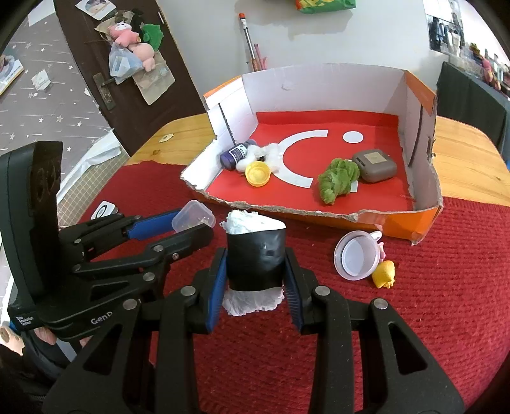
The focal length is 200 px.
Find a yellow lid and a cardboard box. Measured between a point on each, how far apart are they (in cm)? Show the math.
Yellow lid: pixel (257, 173), depth ≈ 23.9 cm
Cardboard box: pixel (386, 104), depth ≈ 21.9 cm
Gap in the image plane ≈ 22.6 cm
Depth gap = 23.9 - 21.9 = 2.0 cm
Distance = √(gap in the image plane² + depth gap²) = √(22.6² + 2.0²) = 22.7 cm
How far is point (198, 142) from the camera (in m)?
0.41
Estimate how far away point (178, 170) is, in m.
0.35
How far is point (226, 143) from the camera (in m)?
0.30
